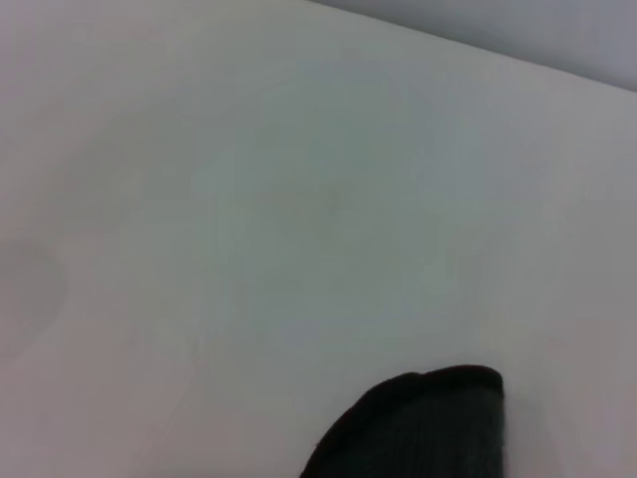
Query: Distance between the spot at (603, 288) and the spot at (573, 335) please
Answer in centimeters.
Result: 3.1 centimeters
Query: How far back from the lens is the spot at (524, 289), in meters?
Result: 0.286 meters
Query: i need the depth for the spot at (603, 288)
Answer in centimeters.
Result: 28.4 centimeters
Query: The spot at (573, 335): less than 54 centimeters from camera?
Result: Yes
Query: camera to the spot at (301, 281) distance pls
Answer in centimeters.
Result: 29.8 centimeters
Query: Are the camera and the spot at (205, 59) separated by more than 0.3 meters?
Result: Yes
